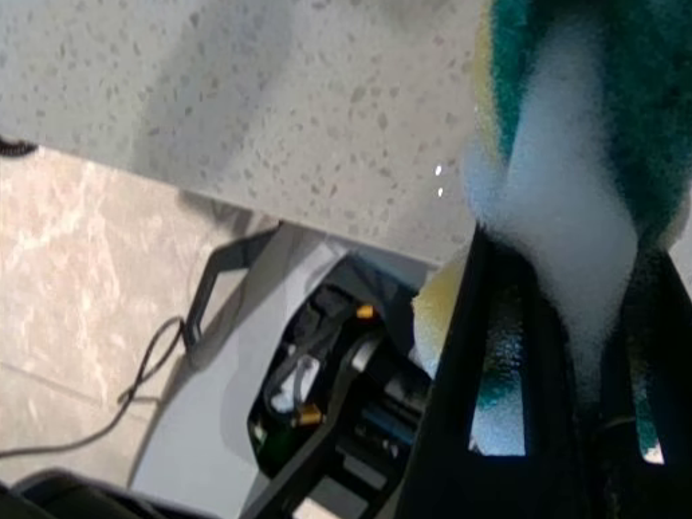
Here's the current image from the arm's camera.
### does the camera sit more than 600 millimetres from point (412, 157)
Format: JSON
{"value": false}

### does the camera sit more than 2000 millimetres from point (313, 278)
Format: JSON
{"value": false}

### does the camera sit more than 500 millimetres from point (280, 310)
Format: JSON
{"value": true}

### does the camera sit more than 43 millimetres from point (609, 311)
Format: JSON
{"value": true}

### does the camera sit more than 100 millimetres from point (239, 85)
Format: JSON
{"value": true}

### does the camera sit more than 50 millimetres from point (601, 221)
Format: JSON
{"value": true}

